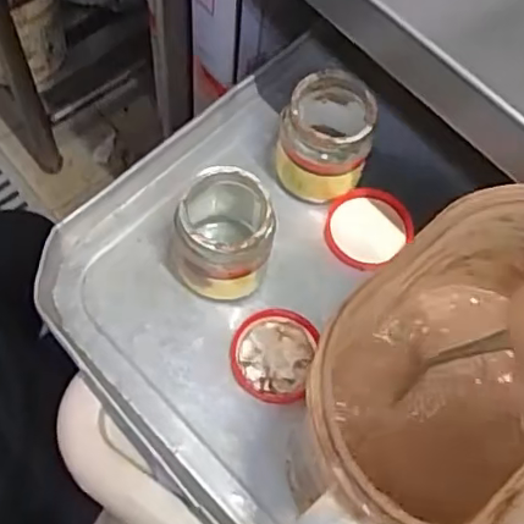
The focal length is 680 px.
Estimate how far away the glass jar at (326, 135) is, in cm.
50.9
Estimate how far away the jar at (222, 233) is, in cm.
47.8
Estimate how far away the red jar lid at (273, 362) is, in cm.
48.0
